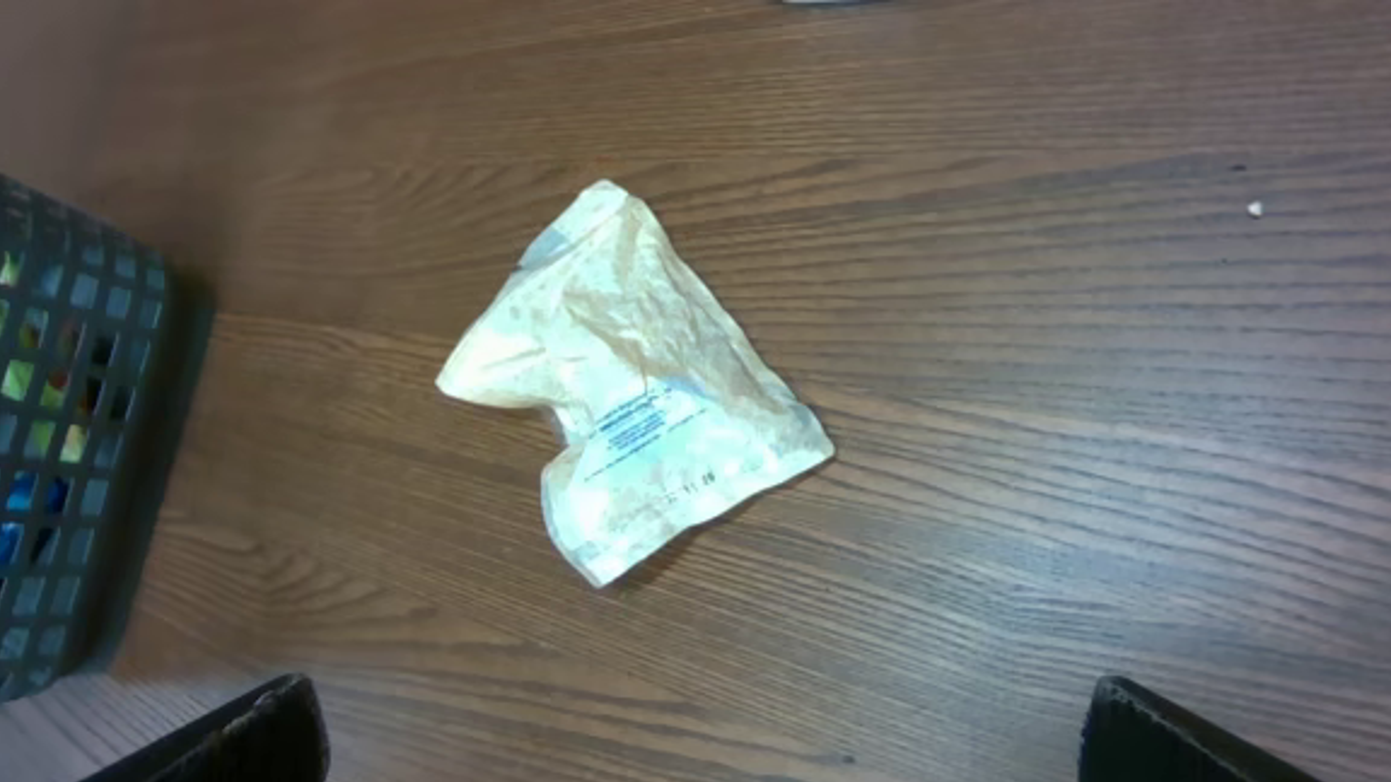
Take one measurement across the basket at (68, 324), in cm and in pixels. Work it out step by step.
True size ≈ 33.2 cm
Opposite edges: (71, 208), (71, 669)
Size in pixels = 669 - 208 = 461 px
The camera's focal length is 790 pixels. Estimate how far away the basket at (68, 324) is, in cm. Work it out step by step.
Depth = focal length × true size / size in pixels = 790 × 33.2 / 461 = 56.9 cm
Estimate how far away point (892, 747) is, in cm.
33.2
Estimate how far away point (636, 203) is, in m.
0.449
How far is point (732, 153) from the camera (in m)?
0.434
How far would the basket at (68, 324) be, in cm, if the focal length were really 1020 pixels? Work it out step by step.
Depth = focal length × true size / size in pixels = 1020 × 33.2 / 461 = 73.5 cm
